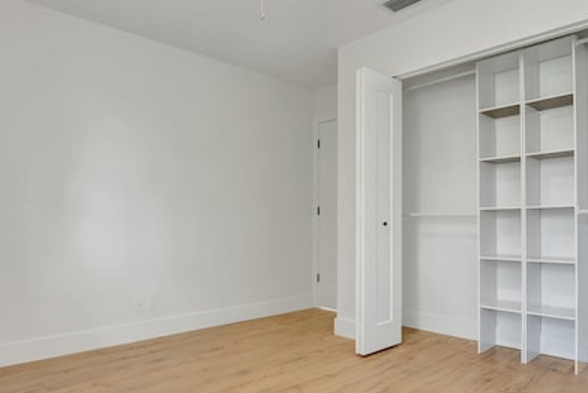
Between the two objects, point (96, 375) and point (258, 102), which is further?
point (258, 102)

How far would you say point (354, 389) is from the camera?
8.65ft

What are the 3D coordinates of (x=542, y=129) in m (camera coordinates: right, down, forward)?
(1.97, -0.52, 3.47)

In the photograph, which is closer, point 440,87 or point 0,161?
point 0,161

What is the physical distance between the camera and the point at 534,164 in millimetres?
3395

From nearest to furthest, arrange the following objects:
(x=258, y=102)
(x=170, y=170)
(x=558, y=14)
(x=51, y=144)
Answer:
(x=558, y=14), (x=51, y=144), (x=170, y=170), (x=258, y=102)

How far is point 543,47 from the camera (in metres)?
3.21

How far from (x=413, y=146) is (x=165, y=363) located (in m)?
3.02

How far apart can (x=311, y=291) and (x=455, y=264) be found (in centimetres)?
193

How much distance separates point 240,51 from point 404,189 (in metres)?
2.14

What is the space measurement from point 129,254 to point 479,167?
3.09m

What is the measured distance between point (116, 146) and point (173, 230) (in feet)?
3.05

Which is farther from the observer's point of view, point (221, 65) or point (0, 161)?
point (221, 65)

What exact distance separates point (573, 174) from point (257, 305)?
3.20 meters

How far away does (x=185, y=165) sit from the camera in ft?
13.8

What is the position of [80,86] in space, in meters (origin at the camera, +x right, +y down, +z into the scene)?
(-1.78, -0.91, 3.56)

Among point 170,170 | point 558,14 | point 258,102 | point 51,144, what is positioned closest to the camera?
point 558,14

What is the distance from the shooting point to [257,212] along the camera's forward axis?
4.79 m

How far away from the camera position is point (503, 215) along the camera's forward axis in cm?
368

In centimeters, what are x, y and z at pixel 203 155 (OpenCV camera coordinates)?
(-93, -41, 435)

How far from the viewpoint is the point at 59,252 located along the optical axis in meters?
3.35

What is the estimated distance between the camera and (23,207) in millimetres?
3202

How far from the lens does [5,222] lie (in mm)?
3107
